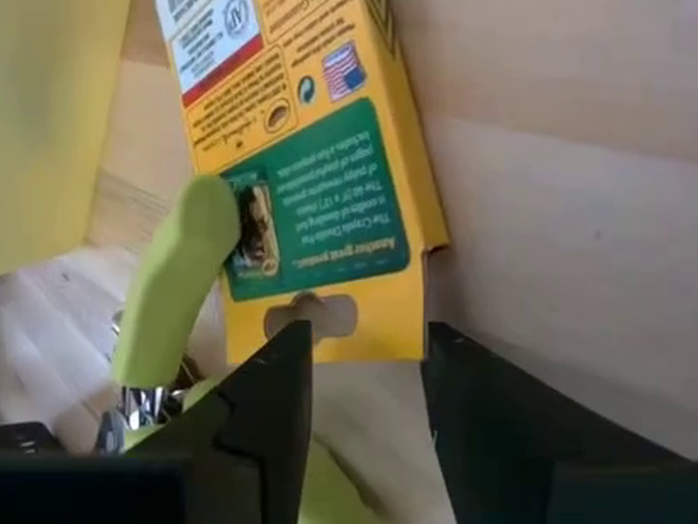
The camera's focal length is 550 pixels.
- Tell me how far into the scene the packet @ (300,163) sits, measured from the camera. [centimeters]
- About 11.9 cm.
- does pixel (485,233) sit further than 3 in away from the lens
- Yes.
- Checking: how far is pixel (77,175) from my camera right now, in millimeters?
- About 212 mm.
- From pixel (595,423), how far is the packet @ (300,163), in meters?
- About 0.077 m.
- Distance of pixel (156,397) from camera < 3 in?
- No.
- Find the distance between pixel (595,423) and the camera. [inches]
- About 2.7 in.
